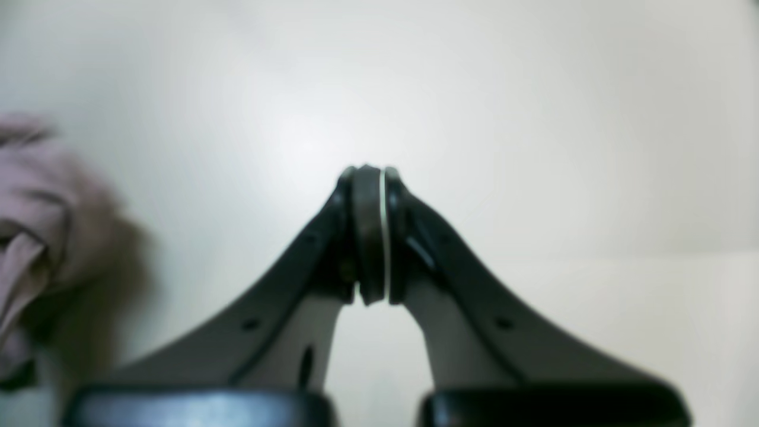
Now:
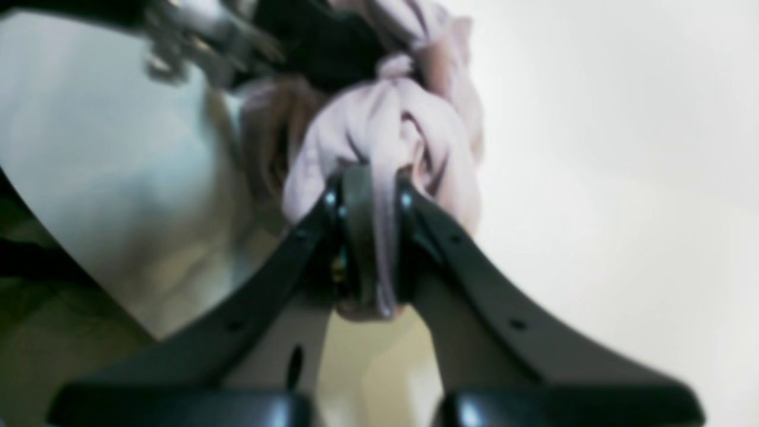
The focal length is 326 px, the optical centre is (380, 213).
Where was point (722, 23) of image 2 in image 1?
[496, 98]
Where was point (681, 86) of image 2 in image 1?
[474, 164]
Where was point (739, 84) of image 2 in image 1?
[524, 147]
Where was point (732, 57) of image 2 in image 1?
[512, 125]
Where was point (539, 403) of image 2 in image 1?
on the gripper
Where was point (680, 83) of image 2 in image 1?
[473, 162]
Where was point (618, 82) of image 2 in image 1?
[419, 177]
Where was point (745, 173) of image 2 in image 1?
[553, 225]
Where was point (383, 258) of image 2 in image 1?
moved
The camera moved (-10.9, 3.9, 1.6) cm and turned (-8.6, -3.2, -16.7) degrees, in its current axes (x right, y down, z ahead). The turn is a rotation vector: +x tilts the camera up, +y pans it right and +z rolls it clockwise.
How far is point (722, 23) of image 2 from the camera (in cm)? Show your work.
In image 1: (496, 98)
Lens distortion: too large to triangulate
Estimated depth ≈ 22.8 cm
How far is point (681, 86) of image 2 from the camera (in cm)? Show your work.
In image 1: (474, 164)
Lens distortion: small
With the camera's turn undone = (474, 164) rotated by (8.6, 3.2, 16.7) degrees = (515, 145)
Shift in x = 515 − 681 = -166 px
Pixels from centre = 515 − 380 = 135 px
Depth = (focal length × move right − pixels from centre × move ahead) ÷ shift = (326 × (-10.9) − 135 × 1.6) ÷ (-166) = (-3553.4 − 216) ÷ (-166) = -3769.4 ÷ (-166) = 22.7 cm
